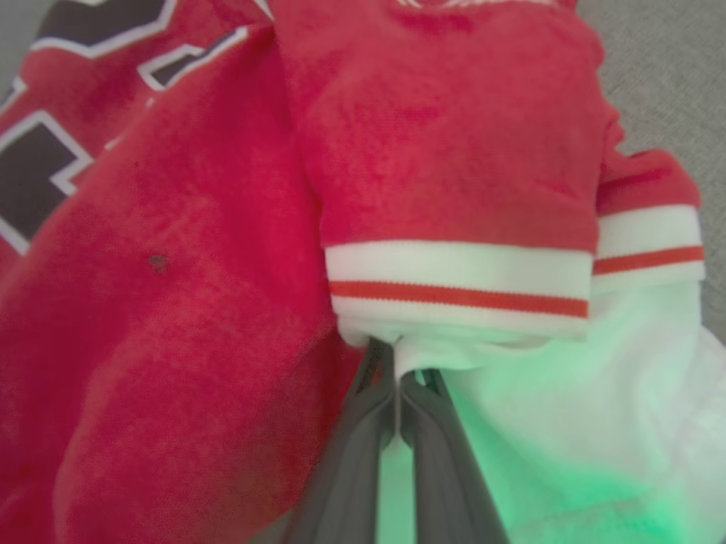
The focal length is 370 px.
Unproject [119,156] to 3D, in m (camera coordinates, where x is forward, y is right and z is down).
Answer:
(0.082, -0.051, -0.024)

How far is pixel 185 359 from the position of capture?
0.08 metres

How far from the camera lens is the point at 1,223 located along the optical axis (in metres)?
0.09

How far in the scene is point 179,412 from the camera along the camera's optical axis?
0.250ft

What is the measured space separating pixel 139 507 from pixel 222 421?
22 millimetres

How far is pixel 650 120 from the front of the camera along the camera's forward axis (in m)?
0.11

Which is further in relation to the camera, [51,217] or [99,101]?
[99,101]

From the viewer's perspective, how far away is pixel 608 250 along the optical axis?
0.263 feet

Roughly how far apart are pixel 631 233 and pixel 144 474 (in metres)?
0.11

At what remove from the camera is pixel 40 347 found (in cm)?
8.0

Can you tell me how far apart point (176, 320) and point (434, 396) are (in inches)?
2.15

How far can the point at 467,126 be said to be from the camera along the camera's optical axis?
0.232 ft

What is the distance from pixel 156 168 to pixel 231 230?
0.065 ft

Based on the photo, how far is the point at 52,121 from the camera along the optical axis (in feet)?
0.32

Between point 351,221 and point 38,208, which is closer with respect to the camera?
point 351,221

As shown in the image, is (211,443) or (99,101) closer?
(211,443)

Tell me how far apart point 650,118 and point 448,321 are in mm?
110

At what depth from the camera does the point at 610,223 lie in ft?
0.27

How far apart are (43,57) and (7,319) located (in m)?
0.07

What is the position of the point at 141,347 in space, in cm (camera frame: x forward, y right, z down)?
(7.9, -4.5, 1.5)

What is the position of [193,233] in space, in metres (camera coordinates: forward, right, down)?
(0.084, -0.037, -0.008)
